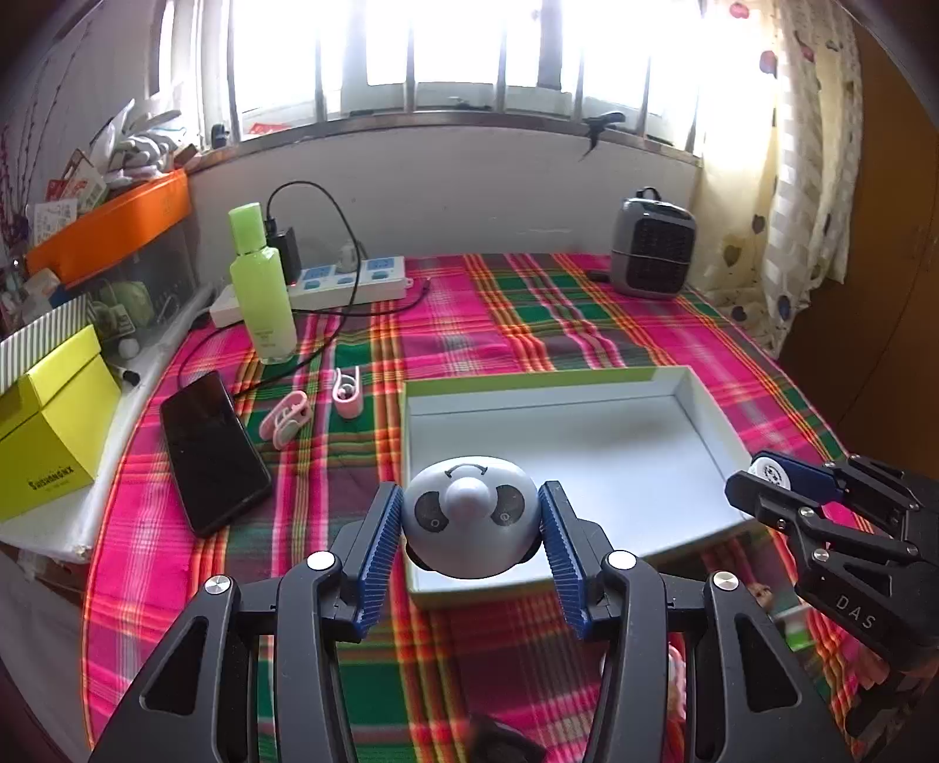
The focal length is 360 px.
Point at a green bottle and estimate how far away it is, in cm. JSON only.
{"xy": [260, 287], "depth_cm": 26.6}
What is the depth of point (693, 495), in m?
0.22
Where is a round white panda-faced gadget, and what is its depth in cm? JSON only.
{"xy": [470, 517], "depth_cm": 10.1}
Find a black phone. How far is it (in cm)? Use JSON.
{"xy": [210, 446], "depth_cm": 22.9}
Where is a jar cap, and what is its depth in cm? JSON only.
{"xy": [766, 470], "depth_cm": 13.2}
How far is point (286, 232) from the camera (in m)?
0.35
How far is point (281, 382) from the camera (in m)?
0.30
